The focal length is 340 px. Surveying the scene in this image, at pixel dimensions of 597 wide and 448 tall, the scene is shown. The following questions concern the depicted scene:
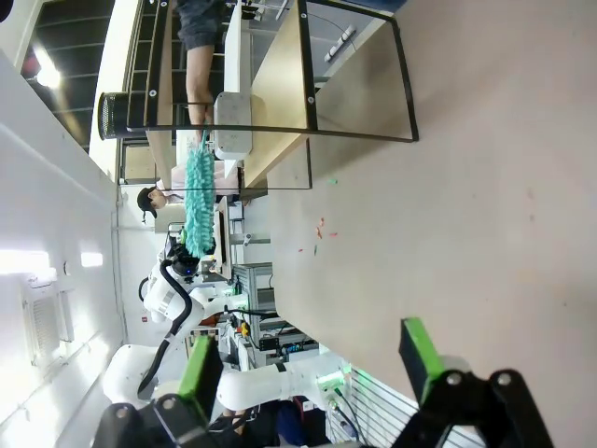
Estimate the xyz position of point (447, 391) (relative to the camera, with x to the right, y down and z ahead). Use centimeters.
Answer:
(4.6, 5.0, 8.9)

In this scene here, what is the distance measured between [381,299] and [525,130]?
0.35m

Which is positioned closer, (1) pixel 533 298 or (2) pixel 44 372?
(1) pixel 533 298

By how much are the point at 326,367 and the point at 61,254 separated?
10.719ft

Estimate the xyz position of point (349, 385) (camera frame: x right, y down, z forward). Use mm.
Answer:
(150, 461, 928)

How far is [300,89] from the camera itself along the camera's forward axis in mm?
382

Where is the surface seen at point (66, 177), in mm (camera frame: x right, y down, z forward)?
(-2634, -601, 3147)

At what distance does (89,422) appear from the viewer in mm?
2776

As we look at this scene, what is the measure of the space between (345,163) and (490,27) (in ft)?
1.26

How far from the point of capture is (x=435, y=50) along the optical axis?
368mm

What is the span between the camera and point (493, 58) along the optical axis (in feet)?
0.93

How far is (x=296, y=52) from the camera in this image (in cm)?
39.1

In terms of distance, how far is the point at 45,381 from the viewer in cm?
208.6

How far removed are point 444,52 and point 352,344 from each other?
540 millimetres

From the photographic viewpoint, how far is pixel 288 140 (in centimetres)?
44.4

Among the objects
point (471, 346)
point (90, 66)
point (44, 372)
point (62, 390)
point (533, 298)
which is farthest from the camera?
point (90, 66)

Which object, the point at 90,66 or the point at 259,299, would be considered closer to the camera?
the point at 259,299

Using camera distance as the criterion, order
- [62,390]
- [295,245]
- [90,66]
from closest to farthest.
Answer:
[295,245]
[62,390]
[90,66]

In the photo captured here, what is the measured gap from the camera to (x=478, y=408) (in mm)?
83

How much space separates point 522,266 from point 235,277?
2.68 meters

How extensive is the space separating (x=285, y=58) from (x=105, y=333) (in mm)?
5044

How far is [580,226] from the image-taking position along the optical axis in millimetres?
217

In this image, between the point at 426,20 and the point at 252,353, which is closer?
the point at 426,20
